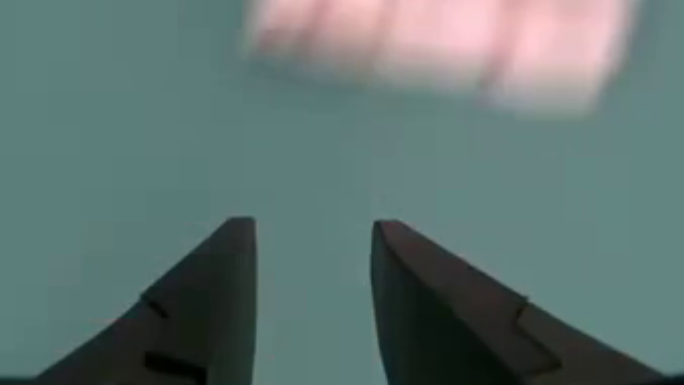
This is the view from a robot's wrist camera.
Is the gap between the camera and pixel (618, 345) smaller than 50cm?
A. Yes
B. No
A.

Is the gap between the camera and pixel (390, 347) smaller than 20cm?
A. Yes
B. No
A.

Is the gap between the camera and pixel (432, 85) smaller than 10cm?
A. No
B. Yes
A.

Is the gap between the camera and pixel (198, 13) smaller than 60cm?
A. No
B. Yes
B.

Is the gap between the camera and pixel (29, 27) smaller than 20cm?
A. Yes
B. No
B.

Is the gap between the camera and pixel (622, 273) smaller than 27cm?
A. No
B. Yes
A.

